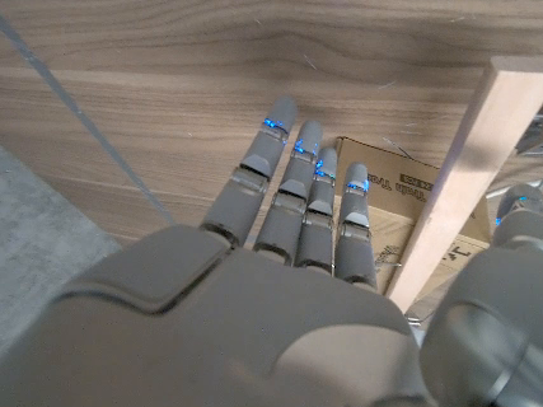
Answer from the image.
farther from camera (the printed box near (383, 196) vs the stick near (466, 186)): printed box
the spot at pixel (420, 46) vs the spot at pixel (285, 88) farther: spot at pixel (285, 88)
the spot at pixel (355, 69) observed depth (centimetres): 20.7
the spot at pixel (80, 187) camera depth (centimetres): 55.4
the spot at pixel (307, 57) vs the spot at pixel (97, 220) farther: spot at pixel (97, 220)
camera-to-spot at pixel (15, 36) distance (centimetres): 33.0
